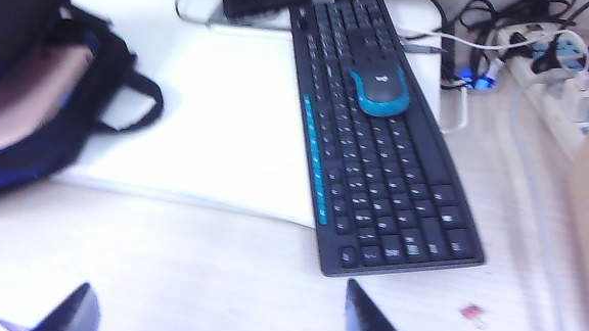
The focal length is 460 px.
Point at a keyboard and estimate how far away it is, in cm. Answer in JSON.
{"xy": [392, 211], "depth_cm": 44.1}
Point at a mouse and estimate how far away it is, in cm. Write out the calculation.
Location: (380, 83)
Edges: (356, 94), (405, 79)
Apparent size = sqrt((405 - 356)^2 + (94 - 79)^2) = 51 px
Physical size ≈ 5.7 cm
Depth = focal length * physical size / apparent size = 460 * 5.7 / 51 = 51.4 cm
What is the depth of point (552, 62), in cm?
60.4
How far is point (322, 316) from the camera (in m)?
0.450
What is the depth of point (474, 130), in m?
0.606
